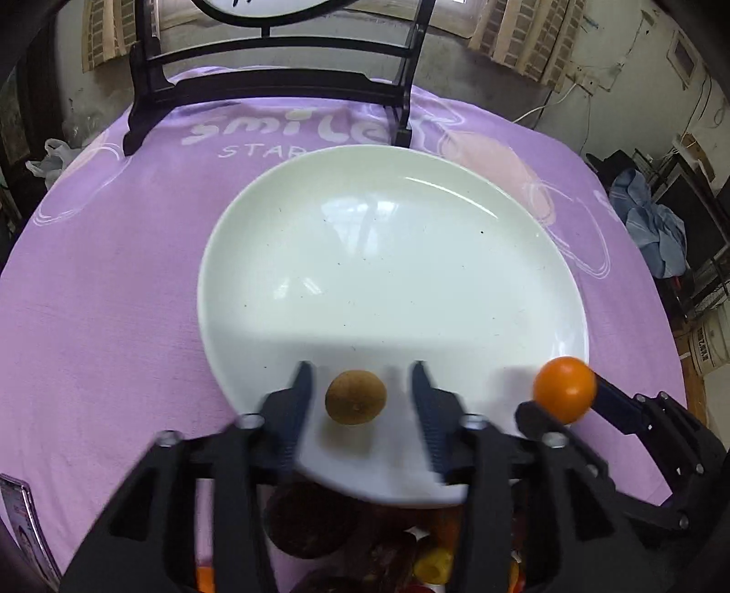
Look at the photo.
**Please determine how far apart the white plate seen at [378, 260] and the small brown round fruit seen at [356, 396] are.**
10.2 centimeters

**Find the true width of the small brown round fruit seen at [356, 396].**
2.5 centimeters

**Could you estimate how far the small orange fruit seen at [566, 386] is from the camera?**
10.0 centimeters

